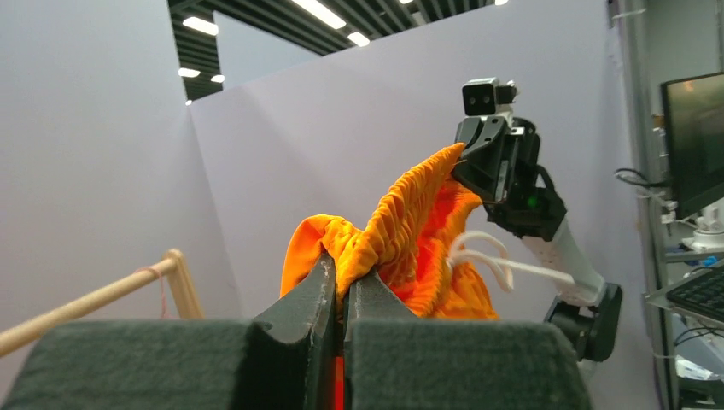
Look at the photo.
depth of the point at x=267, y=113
about 0.960 metres
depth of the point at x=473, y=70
about 0.774 metres
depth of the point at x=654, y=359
about 0.759 metres
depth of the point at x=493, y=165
about 0.422 metres
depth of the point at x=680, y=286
about 0.623 metres
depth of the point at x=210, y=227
about 1.050 metres
